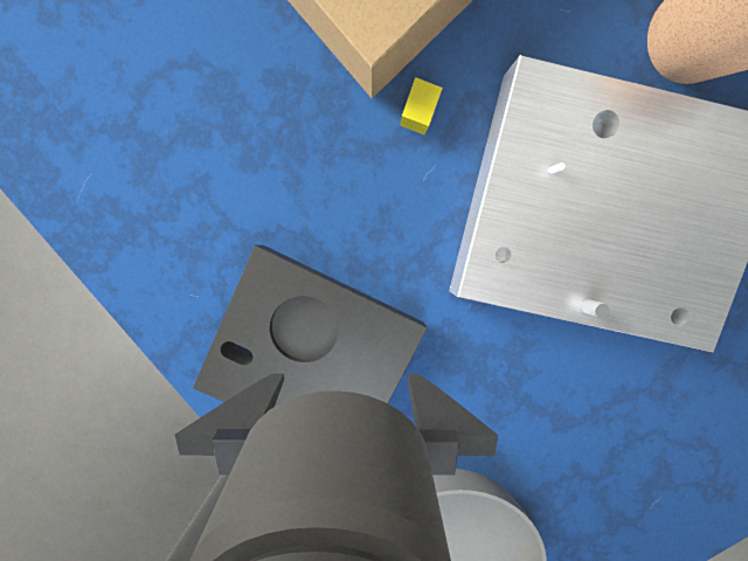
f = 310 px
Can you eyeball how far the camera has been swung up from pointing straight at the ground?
8°
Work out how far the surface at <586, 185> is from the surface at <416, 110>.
12 cm
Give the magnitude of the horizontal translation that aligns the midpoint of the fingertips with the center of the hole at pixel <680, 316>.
22 cm
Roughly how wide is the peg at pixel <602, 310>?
1 cm
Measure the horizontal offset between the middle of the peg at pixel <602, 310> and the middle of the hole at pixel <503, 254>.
7 cm
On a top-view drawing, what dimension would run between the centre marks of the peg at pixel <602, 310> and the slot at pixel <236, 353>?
24 cm
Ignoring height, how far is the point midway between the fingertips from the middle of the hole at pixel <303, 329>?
3 cm
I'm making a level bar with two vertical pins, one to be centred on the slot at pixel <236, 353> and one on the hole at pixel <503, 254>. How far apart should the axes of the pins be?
19 cm
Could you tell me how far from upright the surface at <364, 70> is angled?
0°
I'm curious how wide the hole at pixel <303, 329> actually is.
5 cm
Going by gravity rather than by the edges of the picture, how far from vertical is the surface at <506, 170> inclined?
90°
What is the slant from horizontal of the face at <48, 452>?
0°
